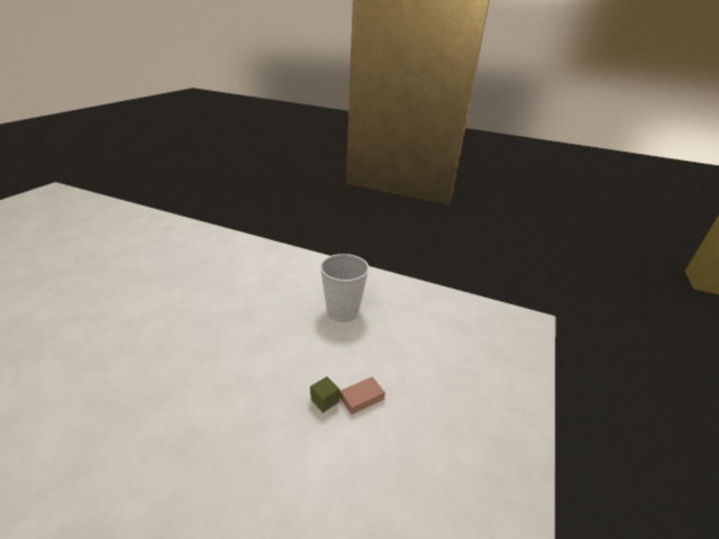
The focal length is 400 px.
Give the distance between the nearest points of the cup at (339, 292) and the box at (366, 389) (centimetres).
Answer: 14.9 centimetres
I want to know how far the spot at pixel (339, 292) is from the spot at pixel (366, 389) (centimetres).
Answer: 17.9 centimetres
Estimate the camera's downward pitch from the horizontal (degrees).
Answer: 33 deg
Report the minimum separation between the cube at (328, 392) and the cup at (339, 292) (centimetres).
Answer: 15.6 centimetres
